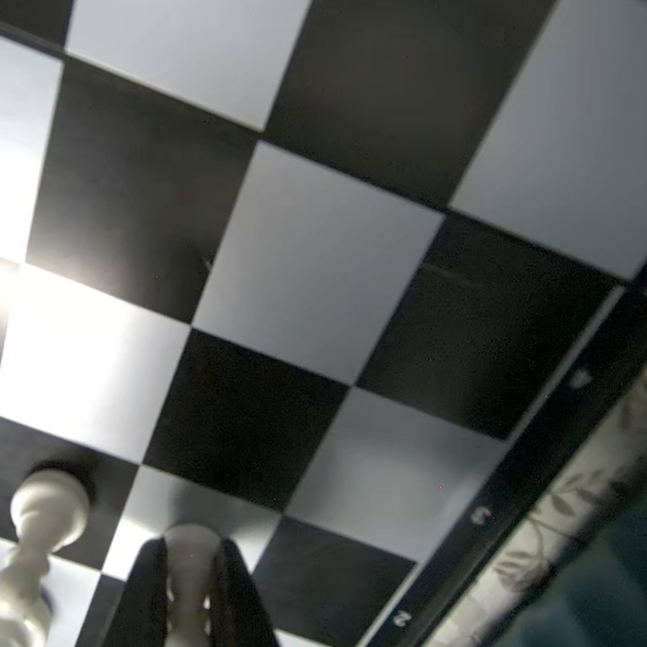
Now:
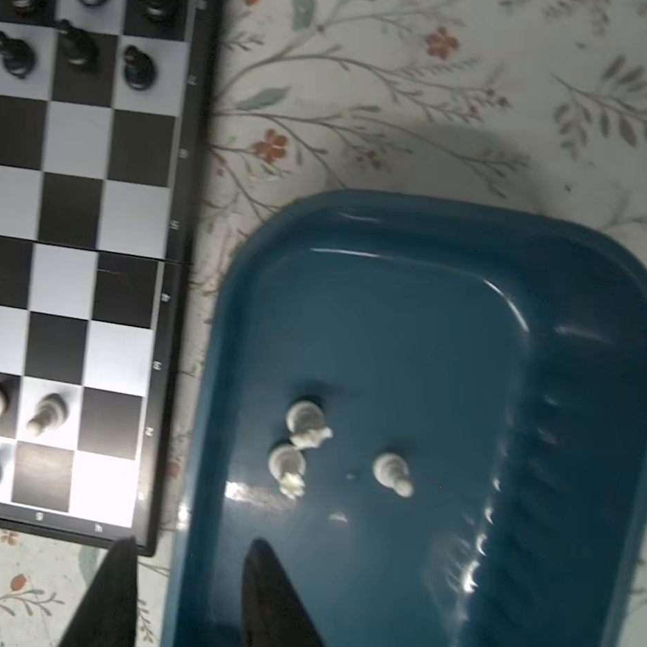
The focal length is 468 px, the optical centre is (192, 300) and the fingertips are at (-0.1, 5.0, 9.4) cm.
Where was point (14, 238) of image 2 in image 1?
[191, 108]
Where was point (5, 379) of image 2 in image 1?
[90, 460]
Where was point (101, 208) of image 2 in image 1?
[518, 73]
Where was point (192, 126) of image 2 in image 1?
out of view
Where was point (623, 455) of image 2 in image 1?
out of view
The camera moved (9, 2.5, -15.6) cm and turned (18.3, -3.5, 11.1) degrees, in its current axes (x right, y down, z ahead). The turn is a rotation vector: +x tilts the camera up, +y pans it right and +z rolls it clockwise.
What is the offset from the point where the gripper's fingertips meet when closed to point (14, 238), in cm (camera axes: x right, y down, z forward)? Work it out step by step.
Match in image 1: (191, 108)
Lens distortion: small
Without the rotation = (191, 108) rotated by (-18.3, 3.5, -11.1) degrees = (198, 267)
Shift in x = 198 - 14 = 184 px
Pixels from centre = 198 - 192 = 6 px
Depth = (focal length * move right - pixels from centre * move ahead) / shift = (468 * 9 - 6 * (-15.6)) / 184 = (4212 - (-93.6)) / 184 = 4305.6 / 184 = 23.4 cm
Right of the camera ≈ -8.9 cm
Down from the camera ≈ -2.9 cm
Offset = (right, down, depth) - fingertips = (-8.9, -2.9, 23.4) - (-0.1, 5.0, 9.4) = (-8.8, -7.9, 14.0) cm
Between the fingers? no
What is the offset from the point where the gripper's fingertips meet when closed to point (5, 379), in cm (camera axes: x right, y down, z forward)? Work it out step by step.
Match in image 1: (90, 460)
Lens distortion: small
Without the rotation = (90, 460) rotated by (-18.3, 3.5, -11.1) degrees = (158, 670)
Shift in y = 670 - 379 = 291 px
Pixels from centre = 670 - 300 = 370 px
Depth = (focal length * move down - pixels from centre * move ahead) / shift = (468 * 2.5 - 370 * (-15.6)) / 291 = (1170 - (-5772)) / 291 = 6942 / 291 = 23.9 cm
Right of the camera ≈ -9.5 cm
Down from the camera ≈ 3.8 cm
Offset = (right, down, depth) - fingertips = (-9.5, 3.8, 23.9) - (-0.1, 5.0, 9.4) = (-9.4, -1.2, 14.5) cm
Between the fingers? no
